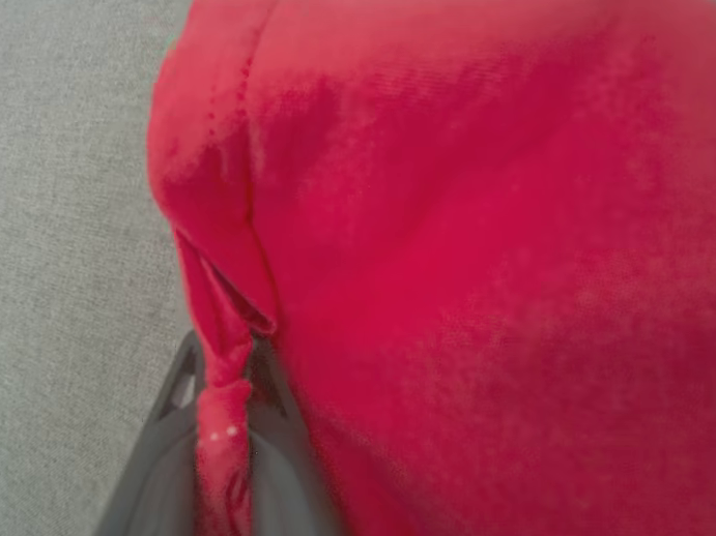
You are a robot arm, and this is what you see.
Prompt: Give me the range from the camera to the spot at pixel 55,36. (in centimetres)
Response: 20.7 cm from the camera.

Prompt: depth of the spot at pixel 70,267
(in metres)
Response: I'd say 0.159 m.

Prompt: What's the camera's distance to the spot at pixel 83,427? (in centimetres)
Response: Roughly 13.9 cm from the viewpoint.

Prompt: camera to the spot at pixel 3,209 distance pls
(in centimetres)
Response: The spot at pixel 3,209 sits about 18.5 cm away.

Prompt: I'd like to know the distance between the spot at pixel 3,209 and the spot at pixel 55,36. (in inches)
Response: Looks like 3.2 in.

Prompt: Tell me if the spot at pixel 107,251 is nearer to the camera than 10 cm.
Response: No.

